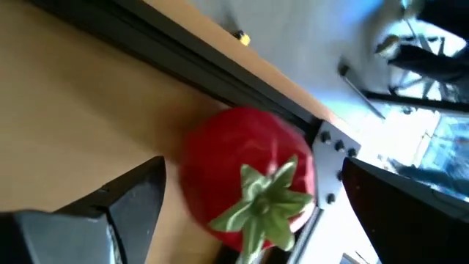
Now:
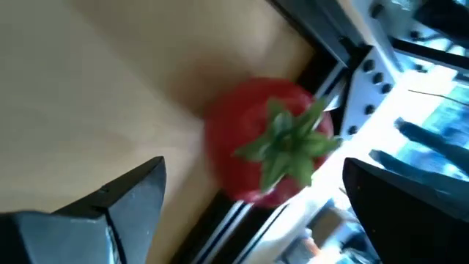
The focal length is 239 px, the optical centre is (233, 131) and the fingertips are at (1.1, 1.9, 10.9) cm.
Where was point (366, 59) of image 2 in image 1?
[320, 131]
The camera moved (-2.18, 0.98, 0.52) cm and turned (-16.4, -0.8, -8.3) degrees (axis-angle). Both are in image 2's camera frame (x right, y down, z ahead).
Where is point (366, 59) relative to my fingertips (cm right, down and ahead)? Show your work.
In image 1: (320, 131)
Lens distortion: small
Corrected for the turn = (320, 131) rotated by (16.4, 0.8, 8.3) degrees = (331, 74)
Shift in x = 331 - 366 = -35 px
Pixels from centre = 331 - 233 = 98 px
Depth = (focal length · move right - pixels from centre · move ahead) / shift = (239 · (-2.18) - 98 · 0.52) / (-35) = (-521.02 - 50.96) / (-35) = -571.98 / (-35) = 16.3 cm
Right of the camera = (x - centre x) · depth / focal length = (366 - 233) · 16.3 / 239 = 9.1 cm
Down from the camera = (y - centre y) · depth / focal length = (59 - 131) · 16.3 / 239 = -4.9 cm
From the fingertips = (right, down, depth) - fingertips = (9.1, -4.9, 16.3) - (1.1, 1.9, 10.9) = (8.0, -6.8, 5.4) cm
Between the fingers? no
